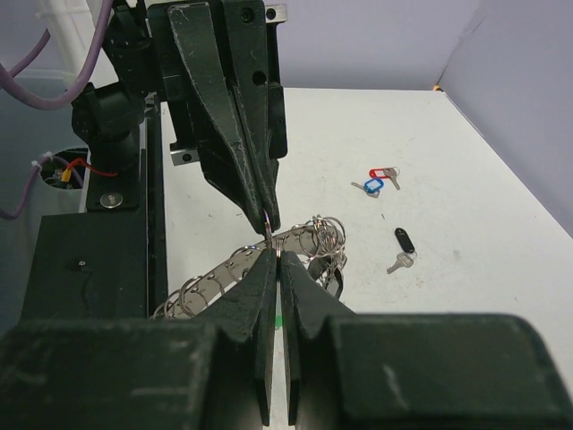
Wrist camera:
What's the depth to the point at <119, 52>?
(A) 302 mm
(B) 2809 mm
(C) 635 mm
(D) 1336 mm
A
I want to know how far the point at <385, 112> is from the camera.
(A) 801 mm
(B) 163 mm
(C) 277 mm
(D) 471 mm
A
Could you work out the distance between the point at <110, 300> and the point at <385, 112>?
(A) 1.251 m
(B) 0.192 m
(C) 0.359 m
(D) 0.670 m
D
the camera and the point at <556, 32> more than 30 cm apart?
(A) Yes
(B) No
A
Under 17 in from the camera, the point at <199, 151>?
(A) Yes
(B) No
A
